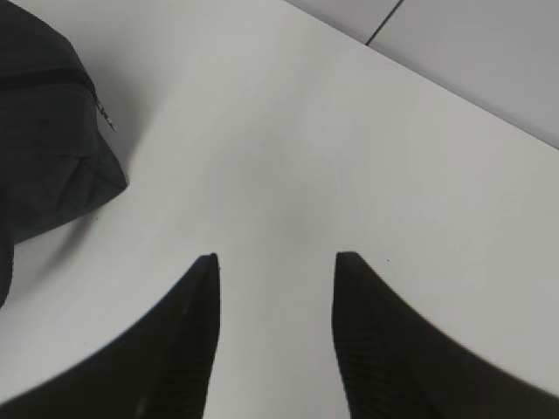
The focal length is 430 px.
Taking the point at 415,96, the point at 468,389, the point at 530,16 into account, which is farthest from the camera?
the point at 415,96

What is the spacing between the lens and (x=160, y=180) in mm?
426

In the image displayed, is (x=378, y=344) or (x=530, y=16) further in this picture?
(x=530, y=16)

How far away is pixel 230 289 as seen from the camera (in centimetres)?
41.8

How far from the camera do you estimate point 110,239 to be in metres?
0.405

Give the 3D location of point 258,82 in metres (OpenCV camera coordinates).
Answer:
(-0.025, -0.121, 0.468)

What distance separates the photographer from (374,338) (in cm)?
8.3

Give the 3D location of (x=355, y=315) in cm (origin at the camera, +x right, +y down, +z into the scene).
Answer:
(1.7, 2.7, 9.7)

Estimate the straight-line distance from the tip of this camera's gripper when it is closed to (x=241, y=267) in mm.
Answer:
310

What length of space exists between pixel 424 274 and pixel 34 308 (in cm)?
37.9

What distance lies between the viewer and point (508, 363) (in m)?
0.458

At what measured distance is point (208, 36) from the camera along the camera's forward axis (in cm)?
46.6

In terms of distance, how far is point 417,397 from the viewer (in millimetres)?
60

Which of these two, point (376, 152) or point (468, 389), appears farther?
point (376, 152)

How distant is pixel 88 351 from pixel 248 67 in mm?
320

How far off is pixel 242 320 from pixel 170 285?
7.6 cm

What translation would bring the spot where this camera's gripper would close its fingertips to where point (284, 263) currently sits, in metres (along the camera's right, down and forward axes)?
(0.004, 0.045, 0.313)

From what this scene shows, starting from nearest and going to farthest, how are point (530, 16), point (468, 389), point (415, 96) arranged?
1. point (468, 389)
2. point (530, 16)
3. point (415, 96)

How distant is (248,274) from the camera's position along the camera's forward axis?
0.425 metres

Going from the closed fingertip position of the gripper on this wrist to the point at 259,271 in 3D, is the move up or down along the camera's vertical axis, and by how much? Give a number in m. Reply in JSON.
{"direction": "down", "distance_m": 0.053}

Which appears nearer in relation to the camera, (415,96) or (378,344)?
(378,344)

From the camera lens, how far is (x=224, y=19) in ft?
1.553

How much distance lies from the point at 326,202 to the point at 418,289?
135 millimetres

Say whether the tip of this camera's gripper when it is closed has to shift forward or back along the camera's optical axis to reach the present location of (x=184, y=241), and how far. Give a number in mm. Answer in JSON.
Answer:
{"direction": "forward", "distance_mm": 298}

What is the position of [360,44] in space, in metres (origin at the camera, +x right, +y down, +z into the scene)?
(0.092, -0.175, 0.503)

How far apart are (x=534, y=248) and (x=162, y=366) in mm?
527
